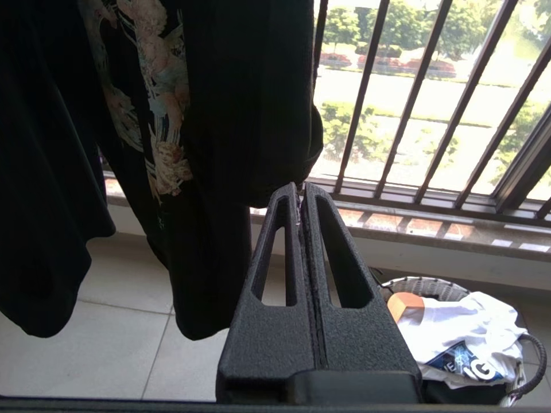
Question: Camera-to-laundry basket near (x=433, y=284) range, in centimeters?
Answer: Maybe 87.0 centimetres.

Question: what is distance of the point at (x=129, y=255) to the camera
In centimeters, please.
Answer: Close to 144.7 centimetres.

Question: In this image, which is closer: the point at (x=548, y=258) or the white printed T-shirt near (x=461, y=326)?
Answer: The white printed T-shirt near (x=461, y=326) sits closer.

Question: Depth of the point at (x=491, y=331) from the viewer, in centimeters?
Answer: That's 77.4 centimetres.

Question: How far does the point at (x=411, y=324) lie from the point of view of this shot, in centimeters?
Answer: Depth: 80.5 centimetres.

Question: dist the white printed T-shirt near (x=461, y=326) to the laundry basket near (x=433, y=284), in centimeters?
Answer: Best guess: 11.3 centimetres.

